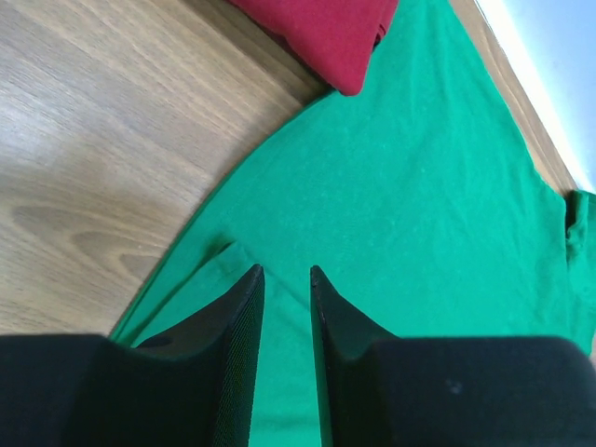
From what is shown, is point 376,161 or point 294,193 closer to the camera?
point 294,193

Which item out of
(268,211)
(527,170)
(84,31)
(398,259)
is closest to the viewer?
(84,31)

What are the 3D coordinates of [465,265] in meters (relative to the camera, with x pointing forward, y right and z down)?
(0.345, 0.156, 0.036)

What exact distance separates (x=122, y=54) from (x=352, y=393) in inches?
7.47

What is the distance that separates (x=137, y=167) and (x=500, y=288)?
370 mm

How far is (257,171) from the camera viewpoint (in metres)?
0.219

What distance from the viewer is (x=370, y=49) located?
198mm

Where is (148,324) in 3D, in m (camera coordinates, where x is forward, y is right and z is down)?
(0.197, -0.083, 0.052)

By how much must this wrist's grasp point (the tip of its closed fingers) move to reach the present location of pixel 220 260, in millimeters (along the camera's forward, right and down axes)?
(65, -41, 0)

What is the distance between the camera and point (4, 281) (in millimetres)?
163

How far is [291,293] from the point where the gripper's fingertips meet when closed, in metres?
0.098

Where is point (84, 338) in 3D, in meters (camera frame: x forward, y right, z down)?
(0.035, -0.021, 0.011)

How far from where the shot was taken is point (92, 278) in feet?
0.596

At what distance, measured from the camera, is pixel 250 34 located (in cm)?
20.8

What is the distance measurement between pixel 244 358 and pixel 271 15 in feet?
0.494

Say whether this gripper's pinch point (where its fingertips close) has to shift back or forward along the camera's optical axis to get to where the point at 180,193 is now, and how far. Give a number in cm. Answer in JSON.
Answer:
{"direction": "forward", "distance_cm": 5.0}

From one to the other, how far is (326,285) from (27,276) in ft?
0.469

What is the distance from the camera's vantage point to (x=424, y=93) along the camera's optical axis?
284 mm

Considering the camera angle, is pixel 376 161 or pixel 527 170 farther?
pixel 527 170

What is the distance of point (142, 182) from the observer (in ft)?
0.617

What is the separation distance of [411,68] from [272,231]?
0.164 m

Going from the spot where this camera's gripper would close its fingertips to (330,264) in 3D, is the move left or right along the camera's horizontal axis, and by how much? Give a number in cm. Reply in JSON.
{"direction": "right", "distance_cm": 2.7}

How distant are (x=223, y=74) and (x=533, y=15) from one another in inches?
11.85

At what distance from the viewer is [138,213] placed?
7.44 inches

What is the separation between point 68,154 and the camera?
0.169 metres

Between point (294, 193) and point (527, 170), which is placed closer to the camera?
point (294, 193)

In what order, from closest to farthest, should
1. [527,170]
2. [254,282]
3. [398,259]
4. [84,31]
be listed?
[254,282] → [84,31] → [398,259] → [527,170]
